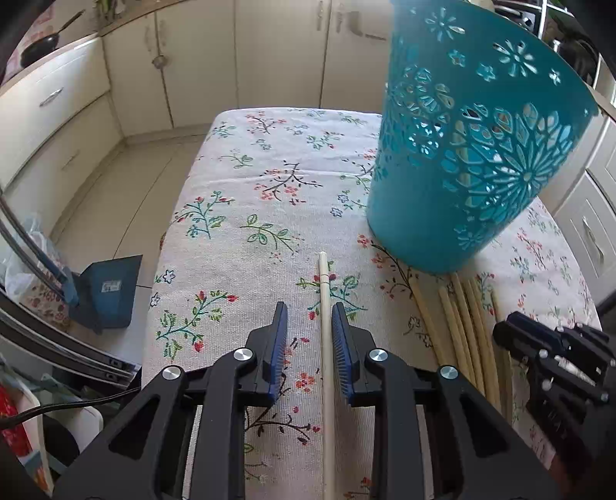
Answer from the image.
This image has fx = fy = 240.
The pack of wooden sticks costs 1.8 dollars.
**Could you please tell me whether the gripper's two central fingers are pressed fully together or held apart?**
The two fingers are held apart.

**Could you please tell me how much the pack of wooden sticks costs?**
1.8 dollars

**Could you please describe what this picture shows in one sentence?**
A black gripper is positioned around a pale stick on a flower-patterned cloth, with more sticks and a teal cut-out container nearby in a kitchen.

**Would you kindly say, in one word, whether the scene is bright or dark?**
Bright

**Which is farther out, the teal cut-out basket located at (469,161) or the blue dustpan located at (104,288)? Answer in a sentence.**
The blue dustpan is further away.

